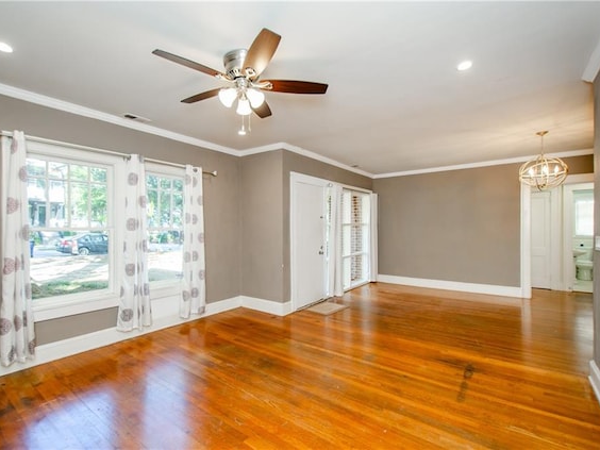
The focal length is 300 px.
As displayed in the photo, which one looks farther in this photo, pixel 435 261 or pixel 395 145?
pixel 435 261

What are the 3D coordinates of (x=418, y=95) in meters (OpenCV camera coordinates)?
(1.16, -1.27, 3.00)

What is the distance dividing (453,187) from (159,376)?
634cm

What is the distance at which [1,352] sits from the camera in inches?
102

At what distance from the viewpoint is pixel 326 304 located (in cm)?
523

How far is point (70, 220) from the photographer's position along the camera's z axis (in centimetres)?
315

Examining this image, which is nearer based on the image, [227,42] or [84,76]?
[227,42]

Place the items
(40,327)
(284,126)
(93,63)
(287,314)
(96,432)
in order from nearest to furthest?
(96,432) < (93,63) < (40,327) < (284,126) < (287,314)

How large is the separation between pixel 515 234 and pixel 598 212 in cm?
387

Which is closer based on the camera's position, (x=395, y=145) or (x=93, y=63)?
(x=93, y=63)

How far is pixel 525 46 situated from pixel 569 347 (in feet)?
10.7

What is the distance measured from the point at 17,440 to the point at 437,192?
23.6 feet

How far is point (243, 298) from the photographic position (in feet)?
16.7

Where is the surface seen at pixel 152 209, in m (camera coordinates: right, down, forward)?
(-2.00, -0.22, 3.98)

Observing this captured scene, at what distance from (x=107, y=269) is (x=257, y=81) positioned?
2892 millimetres

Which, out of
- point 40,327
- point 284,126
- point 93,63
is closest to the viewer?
point 93,63

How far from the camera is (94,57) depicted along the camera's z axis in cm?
226

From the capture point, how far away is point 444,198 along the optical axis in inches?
262

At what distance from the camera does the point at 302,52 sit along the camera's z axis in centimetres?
224

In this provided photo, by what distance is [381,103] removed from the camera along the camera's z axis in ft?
10.5

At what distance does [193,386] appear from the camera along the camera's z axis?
2.55m

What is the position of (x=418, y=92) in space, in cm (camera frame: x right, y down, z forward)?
(113, -127, 293)

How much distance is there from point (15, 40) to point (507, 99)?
4.29 metres
